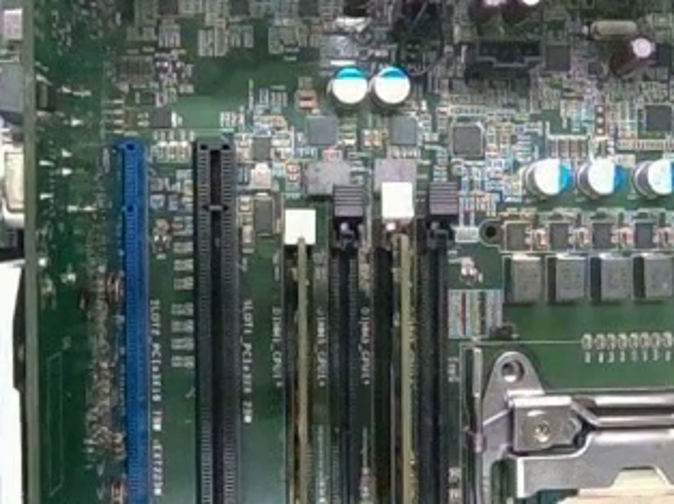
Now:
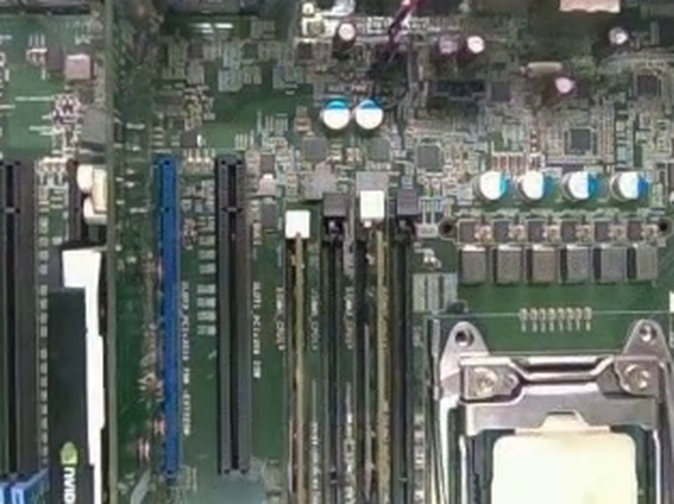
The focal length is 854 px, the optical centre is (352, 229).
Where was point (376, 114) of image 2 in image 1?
[402, 85]
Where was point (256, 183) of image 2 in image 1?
[247, 174]
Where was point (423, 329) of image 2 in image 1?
[461, 360]
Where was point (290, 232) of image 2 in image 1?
[291, 237]
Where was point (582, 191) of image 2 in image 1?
[664, 185]
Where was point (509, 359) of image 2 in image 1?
[570, 398]
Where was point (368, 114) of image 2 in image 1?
[391, 85]
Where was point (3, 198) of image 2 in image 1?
out of view
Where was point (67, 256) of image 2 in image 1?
out of view
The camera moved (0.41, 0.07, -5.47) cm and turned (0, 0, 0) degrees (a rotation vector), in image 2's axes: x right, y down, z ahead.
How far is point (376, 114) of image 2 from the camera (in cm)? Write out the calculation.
Same point in image 1: (402, 85)
Lens distortion: small
Corrected for the turn = (402, 85) rotated by (0, 0, 0) degrees = (402, 85)
Parallax in y = 85 - 114 = -29 px
Pixels from centre = 85 - 229 = -144 px
Depth = (focal length * move down - pixels from centre * move ahead) / parallax = (854 * 0.07 - (-144) * (-5.47)) / (-29) = (59.78 - 787.68) / (-29) = -727.9 / (-29) = 25.1 cm
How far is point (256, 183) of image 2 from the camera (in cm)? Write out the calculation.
Same point in image 1: (247, 174)
Lens distortion: small
Corrected for the turn = (247, 174) rotated by (0, 0, 0) degrees = (247, 174)
Parallax in x = 247 - 256 = -9 px, too small to triangulate
Depth by eye: about 25.0 cm
